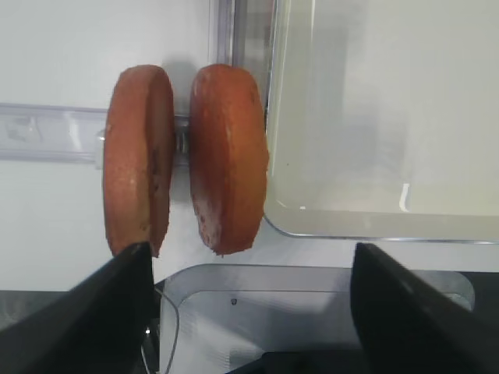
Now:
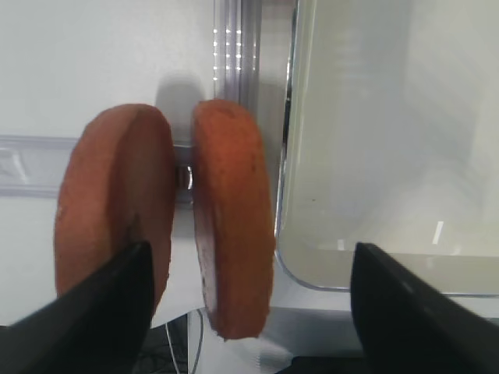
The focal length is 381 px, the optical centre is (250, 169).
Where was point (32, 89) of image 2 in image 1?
[51, 64]
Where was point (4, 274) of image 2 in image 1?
[7, 237]
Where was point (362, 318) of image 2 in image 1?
on the gripper
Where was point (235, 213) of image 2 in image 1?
[241, 129]
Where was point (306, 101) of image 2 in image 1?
[282, 80]
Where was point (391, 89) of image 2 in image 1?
[348, 72]
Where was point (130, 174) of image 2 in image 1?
[156, 109]
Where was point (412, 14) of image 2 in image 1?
[362, 13]
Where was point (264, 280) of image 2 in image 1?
[262, 183]
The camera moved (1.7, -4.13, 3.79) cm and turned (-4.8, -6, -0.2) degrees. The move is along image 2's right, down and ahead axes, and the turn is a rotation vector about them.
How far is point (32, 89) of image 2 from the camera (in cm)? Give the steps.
Same point in image 1: (51, 64)
Lens distortion: small
With the camera's turn undone = (51, 64) rotated by (4.8, 6, 0.2) degrees = (95, 34)
Parallax in x = 95 - 32 = 63 px
Pixels from centre = 95 - 250 = -155 px
Depth = (focal length × move right - pixels from centre × move ahead) / parallax = (381 × 1.7 - (-155) × 3.79) / 63 = (647.7 - (-587.45)) / 63 = 1235.15 / 63 = 19.6 cm
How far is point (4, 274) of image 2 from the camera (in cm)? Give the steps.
Same point in image 1: (7, 237)
Lens distortion: small
With the camera's turn undone = (7, 237) rotated by (4.8, 6, 0.2) degrees = (62, 201)
Parallax in y = 201 - 274 = -73 px
Pixels from centre = 201 - 169 = 32 px
Depth = (focal length × move down - pixels from centre × move ahead) / parallax = (381 × (-4.13) - 32 × 3.79) / (-73) = (-1573.53 - 121.28) / (-73) = -1694.81 / (-73) = 23.2 cm
